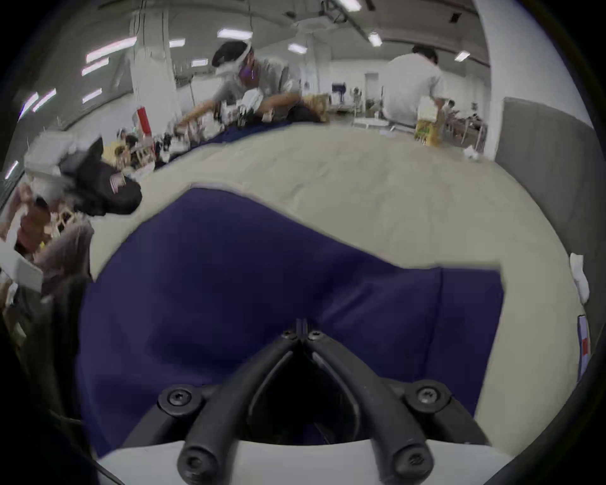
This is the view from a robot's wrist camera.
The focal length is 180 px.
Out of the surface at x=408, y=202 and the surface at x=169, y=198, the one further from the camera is the surface at x=169, y=198.
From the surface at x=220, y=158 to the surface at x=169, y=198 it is 250 mm.
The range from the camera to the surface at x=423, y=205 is 221 mm.
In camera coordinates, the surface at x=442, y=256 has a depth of 154 mm.
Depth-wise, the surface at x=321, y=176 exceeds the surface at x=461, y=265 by 162 mm.
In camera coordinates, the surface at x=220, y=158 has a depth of 509 mm.
